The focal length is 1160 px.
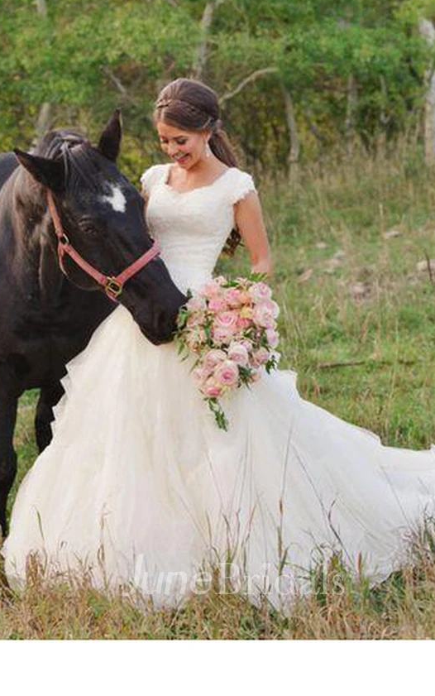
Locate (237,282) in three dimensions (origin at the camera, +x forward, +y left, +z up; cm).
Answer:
(421, -7, 24)

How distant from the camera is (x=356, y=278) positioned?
916 centimetres

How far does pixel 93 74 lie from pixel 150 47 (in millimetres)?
811

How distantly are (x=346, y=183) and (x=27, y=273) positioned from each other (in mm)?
7436

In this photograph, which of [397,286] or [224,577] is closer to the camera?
[224,577]

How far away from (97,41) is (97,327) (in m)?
6.70

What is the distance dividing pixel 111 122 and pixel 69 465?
132 cm

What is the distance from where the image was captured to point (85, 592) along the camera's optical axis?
4.18 meters

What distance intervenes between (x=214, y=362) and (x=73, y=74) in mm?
7810

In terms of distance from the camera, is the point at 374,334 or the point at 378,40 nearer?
the point at 374,334

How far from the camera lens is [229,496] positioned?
4.29 m

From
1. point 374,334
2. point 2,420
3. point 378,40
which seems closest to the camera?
point 2,420

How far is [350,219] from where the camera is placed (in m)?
11.2

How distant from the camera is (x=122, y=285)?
412cm

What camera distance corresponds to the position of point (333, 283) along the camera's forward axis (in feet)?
29.9

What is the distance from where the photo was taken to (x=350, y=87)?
45.8 ft

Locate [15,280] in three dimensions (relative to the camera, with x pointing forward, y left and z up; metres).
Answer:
(4.79, 0.83, 0.28)

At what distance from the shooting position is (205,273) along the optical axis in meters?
4.42

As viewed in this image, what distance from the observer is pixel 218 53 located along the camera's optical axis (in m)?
11.6

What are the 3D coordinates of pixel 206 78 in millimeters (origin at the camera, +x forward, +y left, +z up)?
(12501, 122, 2929)

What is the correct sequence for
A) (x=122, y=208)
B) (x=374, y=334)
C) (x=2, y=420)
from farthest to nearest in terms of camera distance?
(x=374, y=334) → (x=2, y=420) → (x=122, y=208)

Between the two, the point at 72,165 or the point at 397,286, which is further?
the point at 397,286

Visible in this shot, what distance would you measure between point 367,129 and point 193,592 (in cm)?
1121
